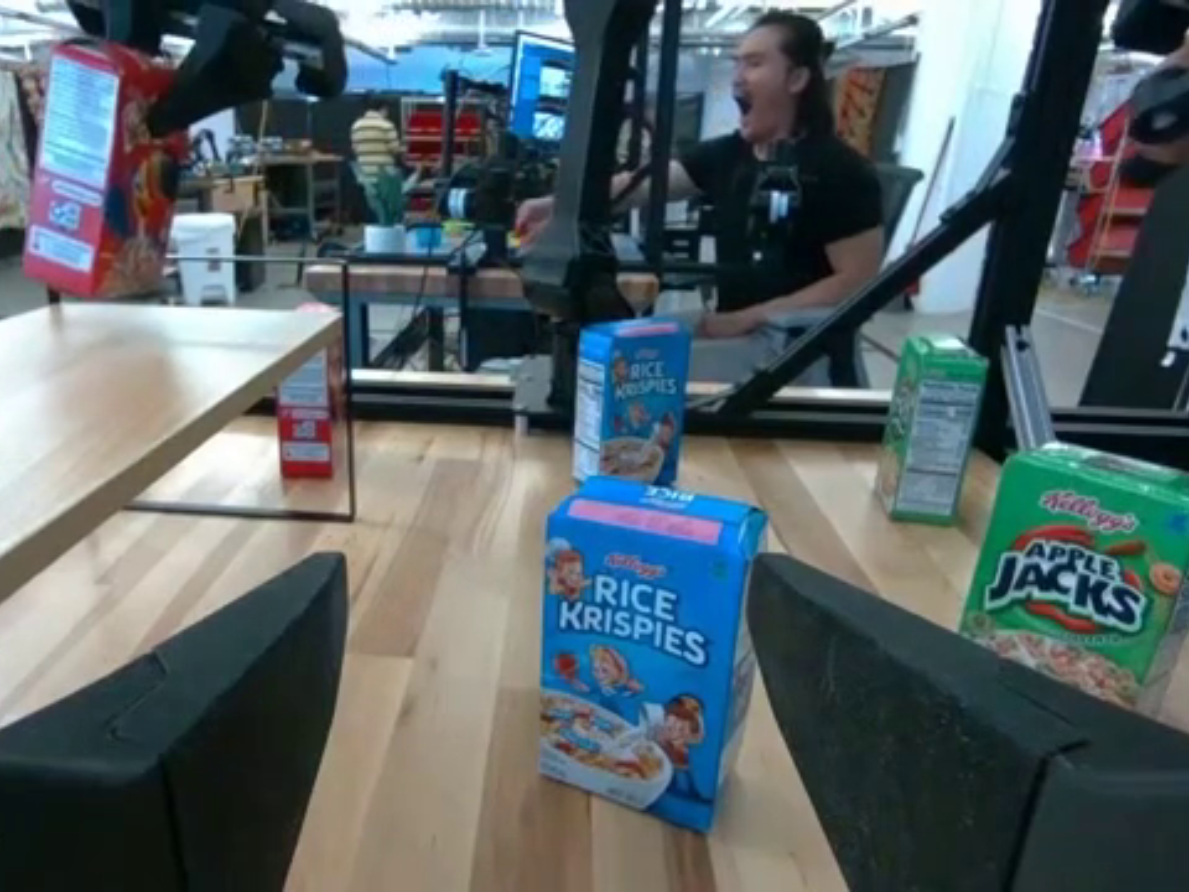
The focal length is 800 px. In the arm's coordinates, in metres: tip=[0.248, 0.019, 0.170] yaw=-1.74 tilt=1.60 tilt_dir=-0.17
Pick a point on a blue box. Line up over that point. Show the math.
Blue box: pixel (652, 650)
Where the gripper would land: below the picture
Offset right in the picture ≈ 0.049 m
Offset up in the picture ≈ 0.157 m
Picture right, in the arm's axes = (cos(yaw), sin(yaw)) = (cos(-1.74), sin(-1.74)) = (-0.168, -0.986)
Picture up, in the arm's axes = (-sin(yaw), cos(yaw)) = (0.986, -0.168)
Move = offset right × picture right + offset up × picture up = 0.049 × (-0.168, -0.986) + 0.157 × (0.986, -0.168) = (0.147, -0.075) m
Target = tip + move = (0.248, 0.019) + (0.147, -0.075) = (0.395, -0.056) m
Length of the move = √(0.147² + (-0.075)²) = 0.165 m
Lined up before moving (within 0.02 m)? 0.165 ≥ 0.02, so no
